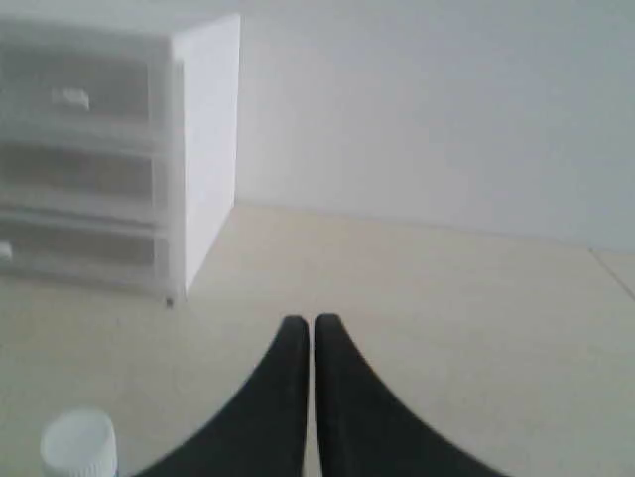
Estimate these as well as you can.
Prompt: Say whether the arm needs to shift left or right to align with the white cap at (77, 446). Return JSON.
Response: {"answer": "left"}

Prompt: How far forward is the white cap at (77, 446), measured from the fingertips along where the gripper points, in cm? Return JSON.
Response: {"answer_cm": 10.3}

